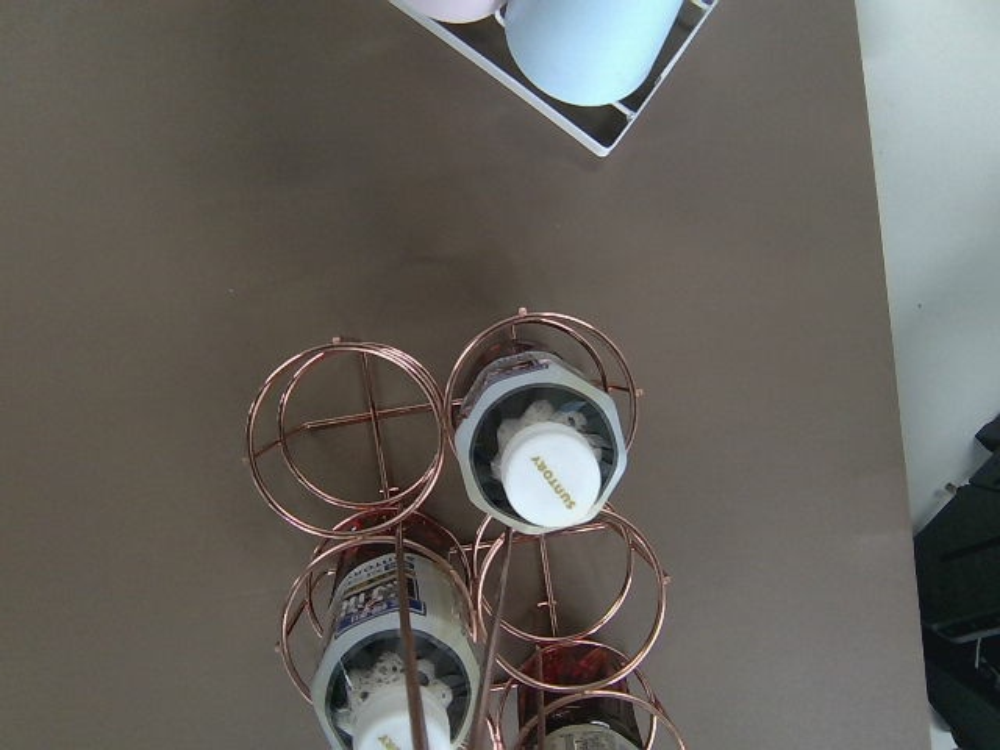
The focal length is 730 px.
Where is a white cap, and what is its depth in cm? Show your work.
Position in the image: (550, 472)
Edge pixels: (550, 422), (550, 527)
Apparent size = 527 - 422 = 105 px
Actual size ≈ 3.4 cm
Distance = focal length * actual size / apparent size = 730 * 3.4 / 105 = 23.6 cm
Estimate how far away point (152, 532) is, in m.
0.433
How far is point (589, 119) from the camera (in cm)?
42.8
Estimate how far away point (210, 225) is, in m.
0.427
